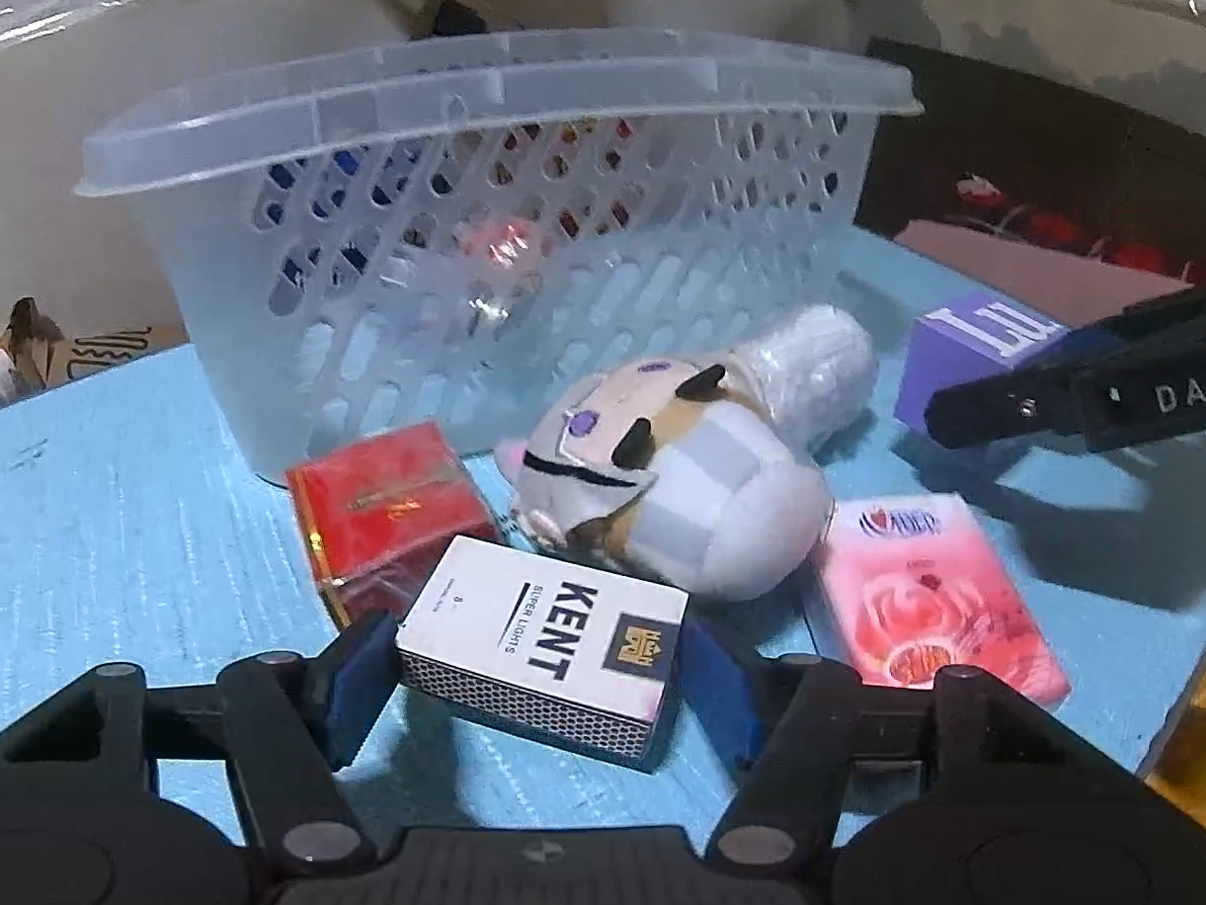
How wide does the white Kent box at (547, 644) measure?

3.8 cm

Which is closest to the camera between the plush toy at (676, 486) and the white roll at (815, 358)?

the plush toy

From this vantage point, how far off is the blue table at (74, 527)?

22.8 cm

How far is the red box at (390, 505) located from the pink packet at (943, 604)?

14.1 cm

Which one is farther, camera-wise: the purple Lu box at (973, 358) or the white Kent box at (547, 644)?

the purple Lu box

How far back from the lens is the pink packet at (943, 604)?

14.9 cm

